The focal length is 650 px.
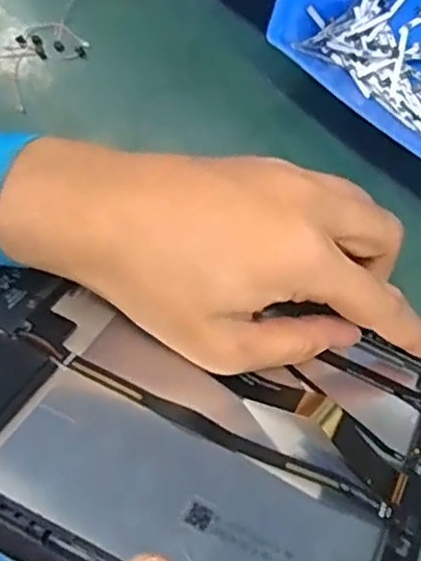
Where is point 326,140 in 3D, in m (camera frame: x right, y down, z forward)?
(0.062, -0.075, 0.342)

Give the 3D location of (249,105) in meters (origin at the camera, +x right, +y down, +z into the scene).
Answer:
(0.023, -0.097, 0.359)

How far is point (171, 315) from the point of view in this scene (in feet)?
0.801

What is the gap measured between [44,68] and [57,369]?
0.200 meters

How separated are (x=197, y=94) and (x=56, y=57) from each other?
8.2cm

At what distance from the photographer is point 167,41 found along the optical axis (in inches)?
14.51

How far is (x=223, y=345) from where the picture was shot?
248mm

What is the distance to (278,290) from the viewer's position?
237 millimetres

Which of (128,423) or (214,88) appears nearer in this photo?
(128,423)

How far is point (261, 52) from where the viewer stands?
0.354 m

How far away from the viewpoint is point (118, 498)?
22.4 cm

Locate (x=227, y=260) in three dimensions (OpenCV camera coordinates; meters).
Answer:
(0.007, -0.007, 0.231)

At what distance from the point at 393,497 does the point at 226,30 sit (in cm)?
26.1

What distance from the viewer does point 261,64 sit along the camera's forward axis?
35.6 centimetres

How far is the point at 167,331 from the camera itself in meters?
0.250

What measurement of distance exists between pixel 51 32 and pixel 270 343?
23.3 centimetres

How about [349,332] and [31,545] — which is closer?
[31,545]

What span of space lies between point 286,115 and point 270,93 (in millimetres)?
16

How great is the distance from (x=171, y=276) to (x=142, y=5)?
0.205 meters

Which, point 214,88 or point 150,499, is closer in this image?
point 150,499

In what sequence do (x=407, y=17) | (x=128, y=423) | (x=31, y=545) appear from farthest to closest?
(x=407, y=17) > (x=128, y=423) > (x=31, y=545)

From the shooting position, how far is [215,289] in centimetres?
23.4

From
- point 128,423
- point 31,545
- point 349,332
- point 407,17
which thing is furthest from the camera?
point 407,17
